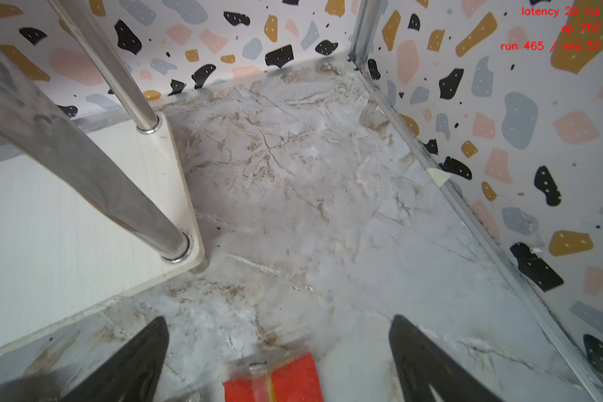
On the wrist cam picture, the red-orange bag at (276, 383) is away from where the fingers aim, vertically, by fourteen centimetres down.
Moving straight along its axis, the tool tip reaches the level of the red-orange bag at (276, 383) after five centimetres.
